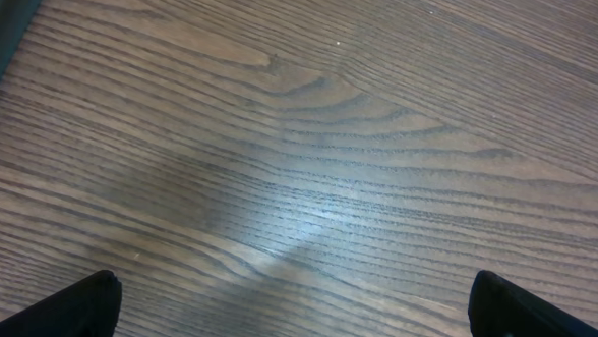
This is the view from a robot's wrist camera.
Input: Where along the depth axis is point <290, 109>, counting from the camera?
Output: 0.218 meters
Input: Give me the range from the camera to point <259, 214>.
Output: 0.202 meters
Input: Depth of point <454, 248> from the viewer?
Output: 0.222 meters
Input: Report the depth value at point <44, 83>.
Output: 0.192 meters
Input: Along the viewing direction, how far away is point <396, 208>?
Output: 0.220 meters
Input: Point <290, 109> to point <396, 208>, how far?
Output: 0.095 meters
